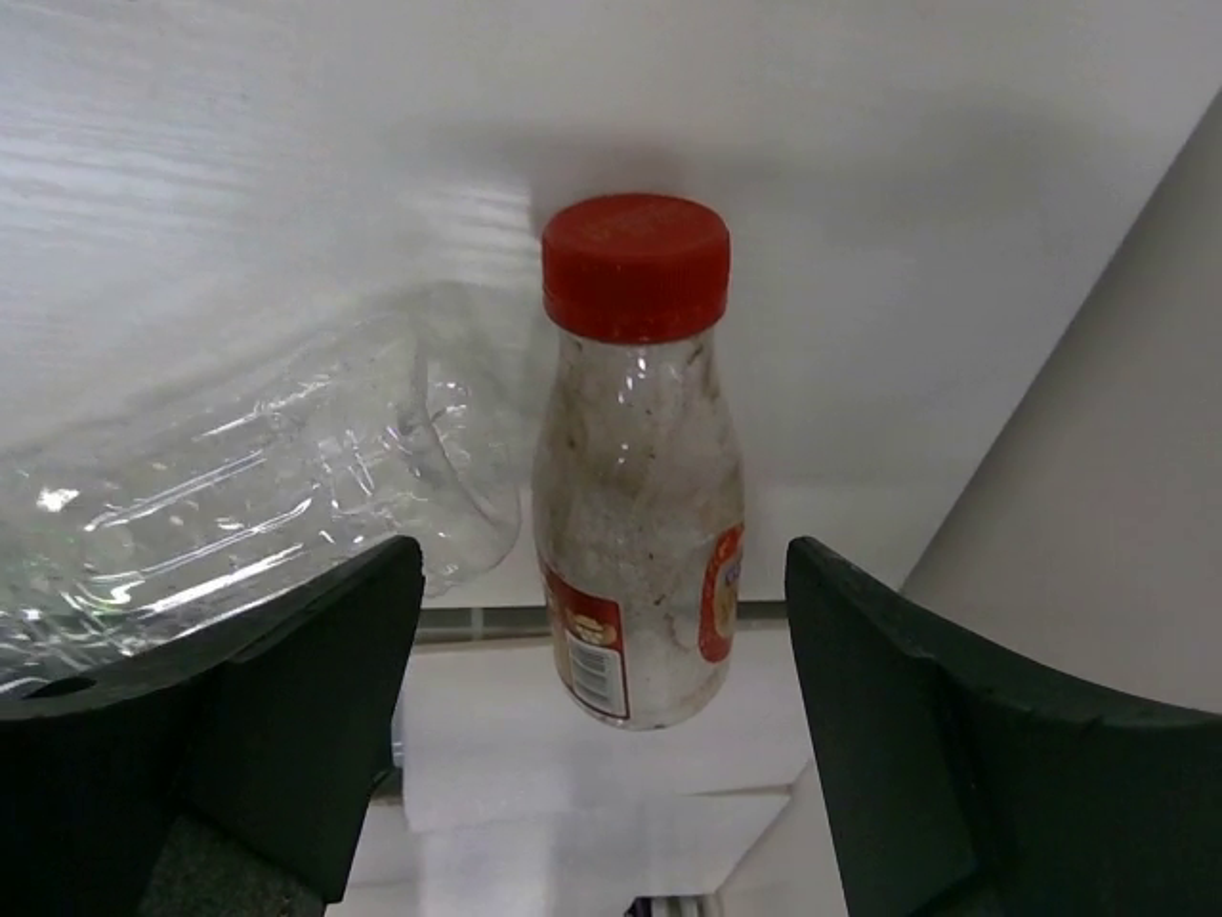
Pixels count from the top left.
Q: Ignore everything else; how wide is the red-capped labelled bottle @ <634, 497>?
A. 201 mm
B. 382 mm
C. 106 mm
D. 56 mm
A: D
Q: For this image, determine the depth of the red-capped labelled bottle @ <634, 497>.
A. 182 mm
B. 305 mm
C. 512 mm
A: A
